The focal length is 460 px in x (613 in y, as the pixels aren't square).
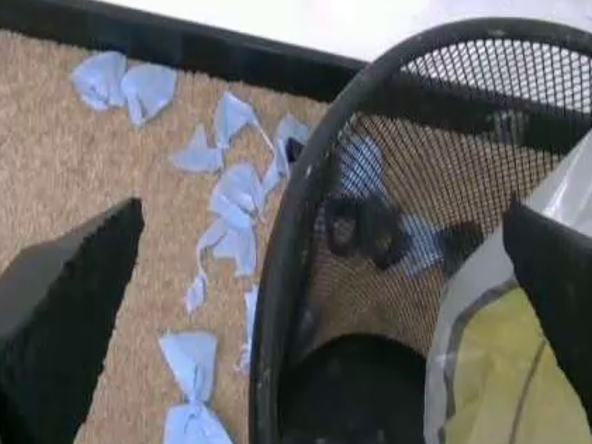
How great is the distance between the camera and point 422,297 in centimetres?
44.4

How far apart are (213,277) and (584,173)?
0.30 m

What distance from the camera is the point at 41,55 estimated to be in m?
0.47

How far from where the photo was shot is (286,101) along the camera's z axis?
49.1 cm

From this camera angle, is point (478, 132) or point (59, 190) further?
point (478, 132)

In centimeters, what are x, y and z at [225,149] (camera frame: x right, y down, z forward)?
(-7.1, -5.5, 46.0)

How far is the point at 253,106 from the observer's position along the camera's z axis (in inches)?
19.00

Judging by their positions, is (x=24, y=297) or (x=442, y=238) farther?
(x=442, y=238)

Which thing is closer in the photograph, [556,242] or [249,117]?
[556,242]

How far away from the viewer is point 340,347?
423mm

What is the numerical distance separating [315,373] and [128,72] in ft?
0.97

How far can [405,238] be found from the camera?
456 millimetres

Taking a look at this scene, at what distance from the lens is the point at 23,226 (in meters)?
0.40

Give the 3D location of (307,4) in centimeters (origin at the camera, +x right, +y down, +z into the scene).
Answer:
(1.1, -15.2, 42.7)

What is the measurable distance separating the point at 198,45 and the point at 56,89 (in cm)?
14.8

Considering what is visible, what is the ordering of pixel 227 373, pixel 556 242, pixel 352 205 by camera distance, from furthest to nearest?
1. pixel 352 205
2. pixel 227 373
3. pixel 556 242

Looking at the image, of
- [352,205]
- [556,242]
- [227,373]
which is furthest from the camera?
[352,205]

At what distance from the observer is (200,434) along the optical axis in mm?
364

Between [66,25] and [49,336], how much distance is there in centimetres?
45.3

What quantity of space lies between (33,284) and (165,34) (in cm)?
40.9

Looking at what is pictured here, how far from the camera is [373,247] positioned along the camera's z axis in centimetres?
44.5

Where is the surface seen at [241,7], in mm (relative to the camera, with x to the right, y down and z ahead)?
(-52, -154, 435)

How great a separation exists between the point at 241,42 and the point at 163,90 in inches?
3.52
